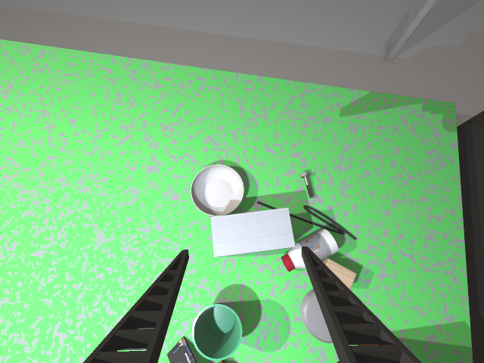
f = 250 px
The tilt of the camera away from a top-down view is 16 degrees.
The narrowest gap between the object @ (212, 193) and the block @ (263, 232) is 0.010 meters.
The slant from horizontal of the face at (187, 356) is 37 degrees.
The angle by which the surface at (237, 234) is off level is 0 degrees.
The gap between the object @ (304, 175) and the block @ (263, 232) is 0.070 meters.
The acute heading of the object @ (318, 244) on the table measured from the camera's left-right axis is 26 degrees.
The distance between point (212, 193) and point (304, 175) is 0.198 meters.
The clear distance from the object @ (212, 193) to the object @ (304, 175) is 0.125 meters.
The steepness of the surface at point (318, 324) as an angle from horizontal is 0 degrees.
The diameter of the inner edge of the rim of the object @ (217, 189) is 0.105 meters.
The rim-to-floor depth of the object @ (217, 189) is 0.029 meters.
